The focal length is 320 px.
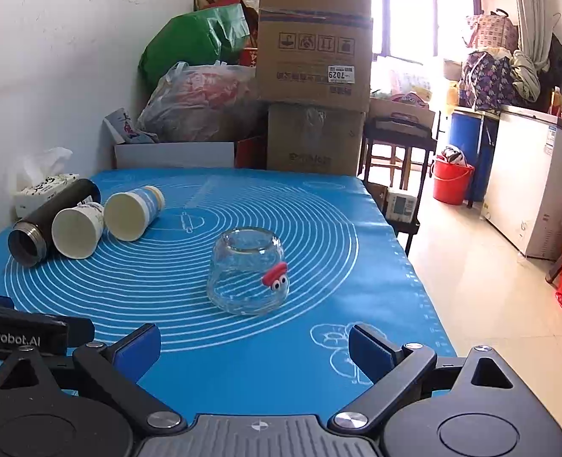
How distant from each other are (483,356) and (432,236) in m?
1.699

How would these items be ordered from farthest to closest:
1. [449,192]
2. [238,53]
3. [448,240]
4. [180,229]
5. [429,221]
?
[449,192] → [429,221] → [448,240] → [238,53] → [180,229]

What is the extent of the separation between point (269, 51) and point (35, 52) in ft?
1.702

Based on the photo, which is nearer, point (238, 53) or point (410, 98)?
point (410, 98)

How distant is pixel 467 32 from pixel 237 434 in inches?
123.78

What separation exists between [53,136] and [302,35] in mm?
597

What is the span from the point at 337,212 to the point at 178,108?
1.781ft

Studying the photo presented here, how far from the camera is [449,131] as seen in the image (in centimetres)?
227.6

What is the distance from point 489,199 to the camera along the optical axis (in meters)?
1.931

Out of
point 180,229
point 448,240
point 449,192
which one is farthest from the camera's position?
point 449,192

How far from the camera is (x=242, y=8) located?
1.078m

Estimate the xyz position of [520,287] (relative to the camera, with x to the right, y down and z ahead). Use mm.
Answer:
(1137, 245, 1165)

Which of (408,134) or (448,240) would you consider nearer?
(408,134)

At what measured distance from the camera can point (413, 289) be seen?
33.4 cm

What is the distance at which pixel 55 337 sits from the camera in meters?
0.116

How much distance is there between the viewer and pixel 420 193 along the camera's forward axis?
2.726 feet

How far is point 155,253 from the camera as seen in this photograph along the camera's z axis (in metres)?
0.379

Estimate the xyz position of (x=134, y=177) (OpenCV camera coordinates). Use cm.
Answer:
(-35.3, -13.0, 70.7)

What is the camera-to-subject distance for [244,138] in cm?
86.6

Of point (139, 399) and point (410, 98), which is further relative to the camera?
point (410, 98)

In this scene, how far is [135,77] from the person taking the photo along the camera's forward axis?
87.6 cm

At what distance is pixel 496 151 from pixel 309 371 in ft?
7.649

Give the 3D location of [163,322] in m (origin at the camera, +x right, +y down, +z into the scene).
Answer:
(-0.106, 0.084, 0.264)
